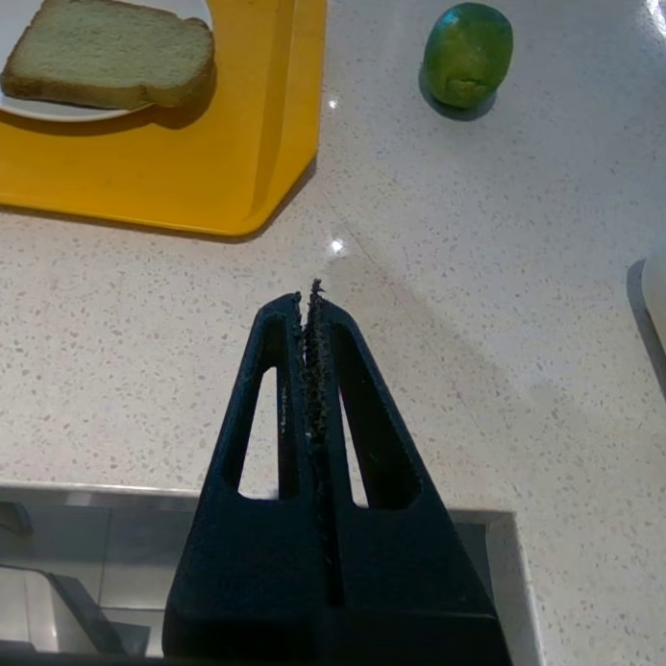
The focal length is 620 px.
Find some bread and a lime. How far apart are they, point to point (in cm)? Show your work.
Bread: at (109, 54), depth ≈ 42.4 cm
Lime: at (467, 54), depth ≈ 43.7 cm
Gap in the image plane ≈ 25.2 cm
Depth gap = 43.7 - 42.4 = 1.3 cm
Distance = √(gap in the image plane² + depth gap²) = √(25.2² + 1.3²) = 25.2 cm
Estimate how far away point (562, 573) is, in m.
0.328
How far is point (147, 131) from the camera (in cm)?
43.8
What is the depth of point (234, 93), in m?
0.465
